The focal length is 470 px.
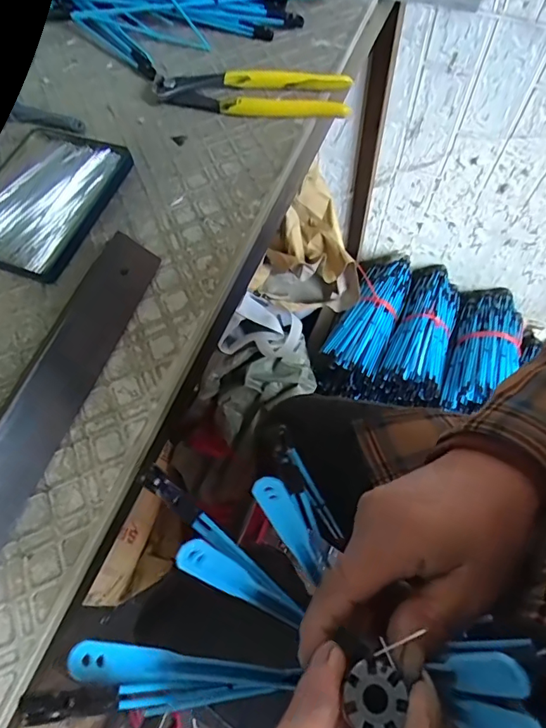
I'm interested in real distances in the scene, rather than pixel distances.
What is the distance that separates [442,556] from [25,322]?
0.967 ft

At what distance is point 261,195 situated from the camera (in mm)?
360

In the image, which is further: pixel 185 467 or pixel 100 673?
pixel 185 467

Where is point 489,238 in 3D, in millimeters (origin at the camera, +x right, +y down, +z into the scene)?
(420, -243, 911)

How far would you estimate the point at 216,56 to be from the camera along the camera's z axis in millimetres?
430

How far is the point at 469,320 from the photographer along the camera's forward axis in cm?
99.6

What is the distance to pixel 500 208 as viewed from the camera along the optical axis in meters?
0.839

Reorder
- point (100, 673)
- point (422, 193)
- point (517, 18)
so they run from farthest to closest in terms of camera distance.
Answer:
point (422, 193), point (517, 18), point (100, 673)

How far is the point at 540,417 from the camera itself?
24.7 centimetres

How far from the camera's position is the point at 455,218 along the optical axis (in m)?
0.901

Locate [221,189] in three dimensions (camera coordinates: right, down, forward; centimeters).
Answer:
(-4.0, -13.6, 36.6)

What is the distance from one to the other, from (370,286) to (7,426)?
80.7cm

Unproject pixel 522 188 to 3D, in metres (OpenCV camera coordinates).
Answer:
(0.417, -0.293, 0.788)

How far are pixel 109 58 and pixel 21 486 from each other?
1.281 ft

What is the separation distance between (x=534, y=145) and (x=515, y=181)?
70 millimetres

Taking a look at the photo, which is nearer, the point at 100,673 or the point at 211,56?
the point at 100,673

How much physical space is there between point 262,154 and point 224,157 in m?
0.031

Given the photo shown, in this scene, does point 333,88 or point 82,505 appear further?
point 333,88

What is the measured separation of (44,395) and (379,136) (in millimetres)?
728

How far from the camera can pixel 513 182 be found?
783 millimetres

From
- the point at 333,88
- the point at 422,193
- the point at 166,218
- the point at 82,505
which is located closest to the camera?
the point at 82,505

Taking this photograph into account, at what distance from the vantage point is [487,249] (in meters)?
0.938

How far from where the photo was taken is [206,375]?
0.899 meters
